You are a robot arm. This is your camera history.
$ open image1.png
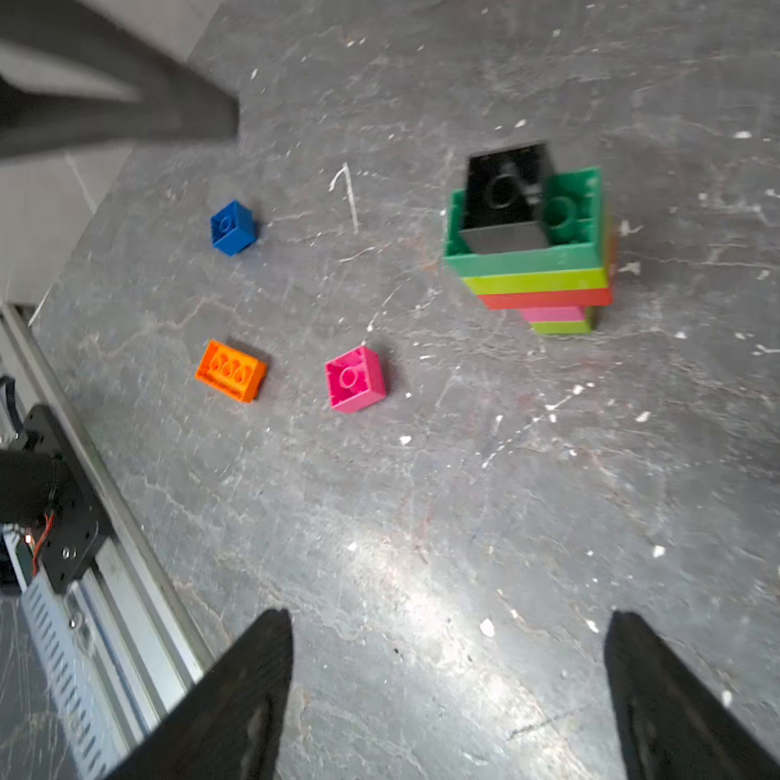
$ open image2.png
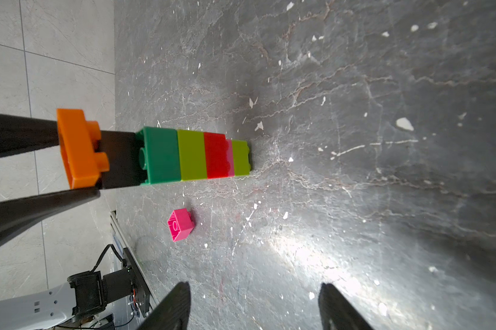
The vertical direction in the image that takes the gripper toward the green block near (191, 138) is up.
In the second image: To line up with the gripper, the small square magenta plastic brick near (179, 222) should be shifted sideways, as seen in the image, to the right.
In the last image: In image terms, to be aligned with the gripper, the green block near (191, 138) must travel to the right.
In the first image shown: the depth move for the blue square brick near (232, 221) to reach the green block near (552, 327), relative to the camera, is closer
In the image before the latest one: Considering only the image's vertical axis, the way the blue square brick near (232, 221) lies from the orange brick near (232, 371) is up.
